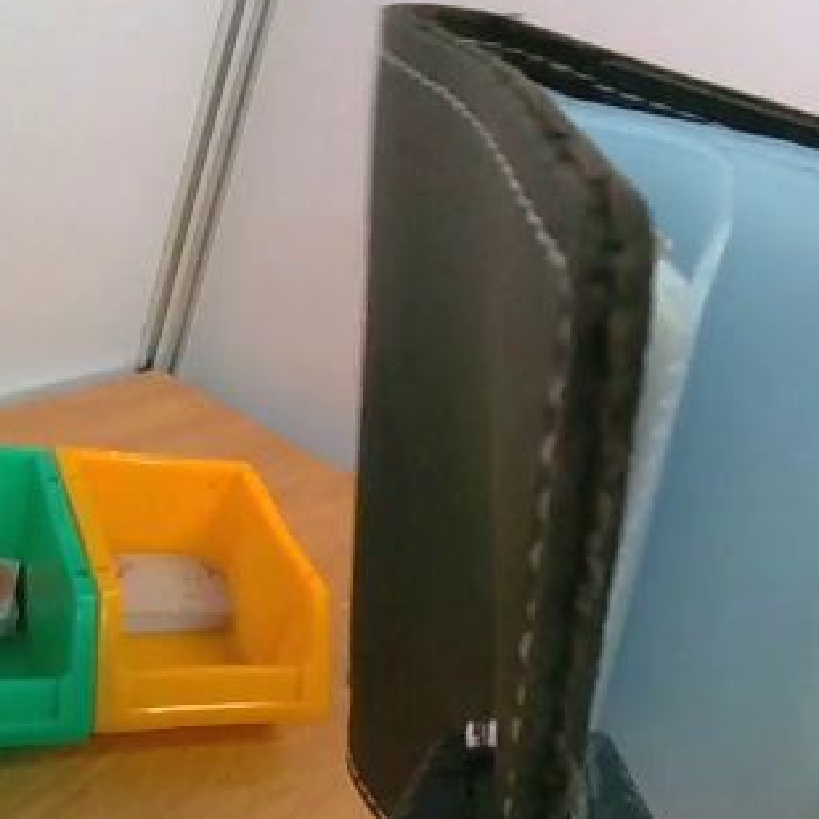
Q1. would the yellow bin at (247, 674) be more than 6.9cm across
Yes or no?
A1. Yes

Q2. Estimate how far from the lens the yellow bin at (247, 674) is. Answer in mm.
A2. 531mm

